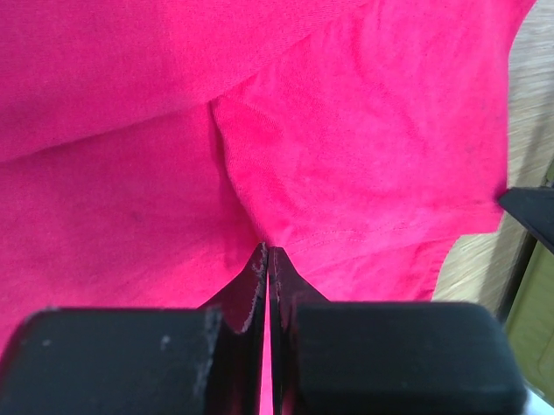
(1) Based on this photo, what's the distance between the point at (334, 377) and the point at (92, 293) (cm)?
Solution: Approximately 13.2 centimeters
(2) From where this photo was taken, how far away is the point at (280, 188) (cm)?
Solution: Approximately 15.7 centimeters
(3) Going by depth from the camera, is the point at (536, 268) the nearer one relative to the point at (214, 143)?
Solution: No
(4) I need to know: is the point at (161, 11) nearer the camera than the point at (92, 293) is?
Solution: Yes
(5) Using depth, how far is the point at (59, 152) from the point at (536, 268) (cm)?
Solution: Approximately 46.1 centimeters
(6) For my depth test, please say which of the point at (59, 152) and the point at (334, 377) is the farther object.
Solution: The point at (59, 152)
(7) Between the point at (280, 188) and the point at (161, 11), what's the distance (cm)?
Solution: Approximately 8.2 centimeters
